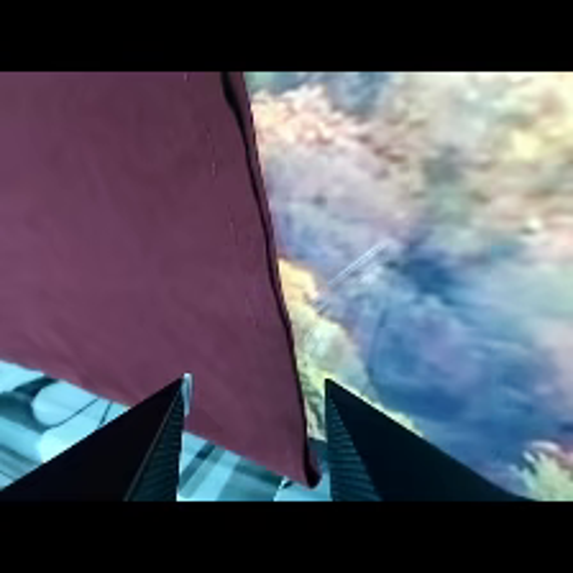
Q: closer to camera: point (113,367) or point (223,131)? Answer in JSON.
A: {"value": "point (223,131)"}
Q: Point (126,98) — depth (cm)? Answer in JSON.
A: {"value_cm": 22.8}
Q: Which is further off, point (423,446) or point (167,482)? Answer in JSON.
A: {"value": "point (167,482)"}
